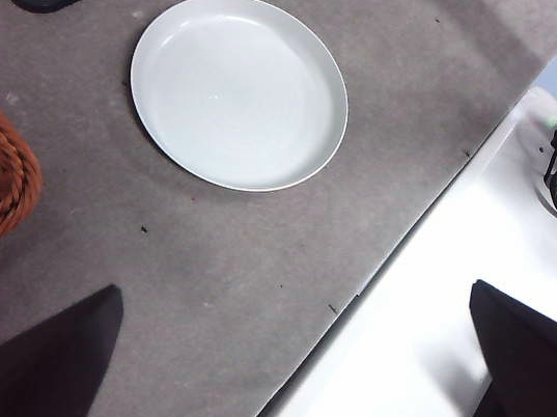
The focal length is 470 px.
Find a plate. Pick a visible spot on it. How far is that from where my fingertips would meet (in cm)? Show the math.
Where the fingertips would meet: at (302, 295), depth ≈ 12.3 cm
Plate: at (239, 90), depth ≈ 41.3 cm
Forward = object depth - fingertip depth = 41.3 - 12.3 = 29.0 cm
Right of the fingertips ≈ -5.3 cm
Down from the fingertips ≈ -11.0 cm
Distance = √(forward² + right² + down²) = √(29.0² + (-5.3)² + (-11.0)²) = 31.5 cm
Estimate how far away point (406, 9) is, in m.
0.526
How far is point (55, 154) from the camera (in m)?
0.348
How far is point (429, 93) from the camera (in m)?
0.495
